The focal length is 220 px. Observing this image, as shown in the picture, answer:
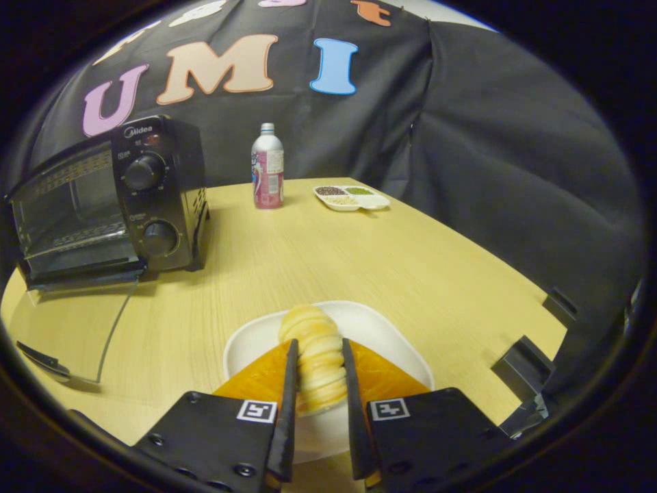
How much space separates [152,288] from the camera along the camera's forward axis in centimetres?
21.4

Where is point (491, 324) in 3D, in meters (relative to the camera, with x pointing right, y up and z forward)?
(0.215, -0.113, 0.218)

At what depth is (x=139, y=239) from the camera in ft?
0.593

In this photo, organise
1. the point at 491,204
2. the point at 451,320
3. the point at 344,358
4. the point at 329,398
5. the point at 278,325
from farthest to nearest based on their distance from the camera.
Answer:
the point at 491,204 > the point at 451,320 > the point at 278,325 > the point at 344,358 > the point at 329,398

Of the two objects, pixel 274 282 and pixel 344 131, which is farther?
pixel 344 131

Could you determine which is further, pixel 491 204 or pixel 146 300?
pixel 491 204

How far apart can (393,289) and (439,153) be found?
712mm

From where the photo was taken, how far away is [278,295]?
0.242 m

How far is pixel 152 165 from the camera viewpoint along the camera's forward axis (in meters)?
0.144

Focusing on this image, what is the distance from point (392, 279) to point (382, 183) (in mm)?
703

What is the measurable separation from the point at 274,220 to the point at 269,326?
0.844ft

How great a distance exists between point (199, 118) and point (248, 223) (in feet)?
1.493

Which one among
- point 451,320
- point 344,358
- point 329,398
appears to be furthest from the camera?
point 451,320

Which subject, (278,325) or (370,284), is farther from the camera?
(370,284)

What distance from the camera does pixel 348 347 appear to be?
12.7cm

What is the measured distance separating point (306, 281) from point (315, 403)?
0.602ft

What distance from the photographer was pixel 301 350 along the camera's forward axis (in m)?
0.125

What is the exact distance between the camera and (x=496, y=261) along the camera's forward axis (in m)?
0.345

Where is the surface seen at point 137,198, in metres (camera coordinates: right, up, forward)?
(-0.186, 0.057, 0.155)

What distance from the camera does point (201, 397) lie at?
0.186ft

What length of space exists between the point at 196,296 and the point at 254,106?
2.028 feet

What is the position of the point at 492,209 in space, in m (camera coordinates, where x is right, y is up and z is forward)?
(0.536, 0.146, 0.582)

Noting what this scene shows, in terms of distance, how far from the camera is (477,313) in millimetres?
236
